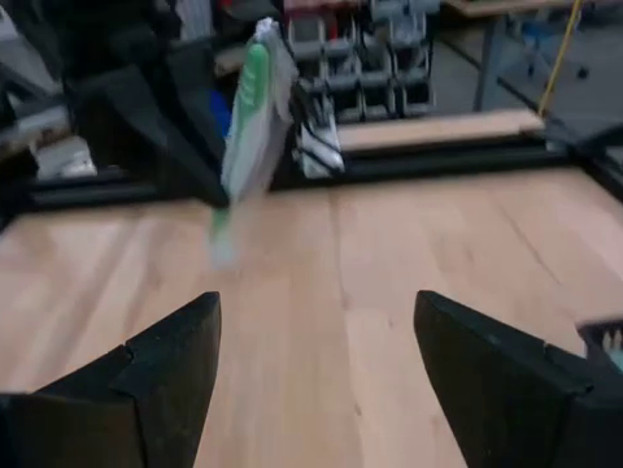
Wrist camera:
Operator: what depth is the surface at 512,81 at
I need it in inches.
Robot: About 124.7 in
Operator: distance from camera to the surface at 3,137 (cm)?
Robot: About 17.1 cm
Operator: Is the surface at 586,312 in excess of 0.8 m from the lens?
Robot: No
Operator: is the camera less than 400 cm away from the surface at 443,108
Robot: Yes
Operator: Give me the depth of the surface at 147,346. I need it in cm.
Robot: About 7.1 cm
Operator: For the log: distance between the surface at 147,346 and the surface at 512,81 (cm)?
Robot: About 361.1 cm
